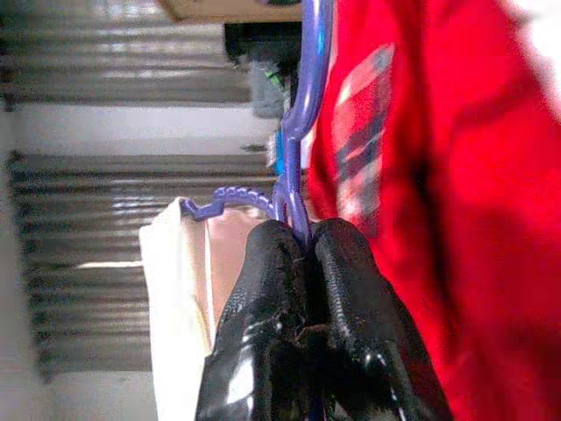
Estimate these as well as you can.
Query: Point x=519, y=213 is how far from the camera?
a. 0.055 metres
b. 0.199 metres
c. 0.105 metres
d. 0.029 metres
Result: c
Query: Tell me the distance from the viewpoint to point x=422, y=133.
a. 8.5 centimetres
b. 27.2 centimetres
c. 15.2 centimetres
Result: c
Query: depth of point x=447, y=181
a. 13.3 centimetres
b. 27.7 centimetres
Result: a
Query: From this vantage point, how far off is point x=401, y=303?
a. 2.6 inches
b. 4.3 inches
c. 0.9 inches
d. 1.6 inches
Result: a
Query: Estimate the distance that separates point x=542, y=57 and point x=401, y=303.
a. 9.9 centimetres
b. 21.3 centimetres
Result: a
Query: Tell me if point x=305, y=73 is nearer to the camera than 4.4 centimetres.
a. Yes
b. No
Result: b
